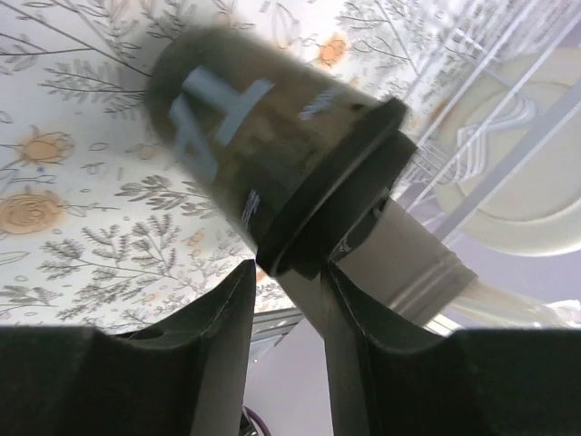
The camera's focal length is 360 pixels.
What's the depth to the point at column 32, row 207?
Depth: 6.8 inches.
Work out whether the point at column 106, row 313 or the point at column 149, row 84 is the more distant one.
The point at column 106, row 313 is the more distant one.
Depth to the point at column 408, row 83, please.
12.6 inches from the camera.
Find the depth of the point at column 562, row 405.
About 1.1 inches from the camera.
Guess how far the point at column 319, row 163 is from the lens.
Looks like 4.3 inches.
Is the camera more than 11 inches away from the point at column 134, row 128? Answer yes or no.
No.
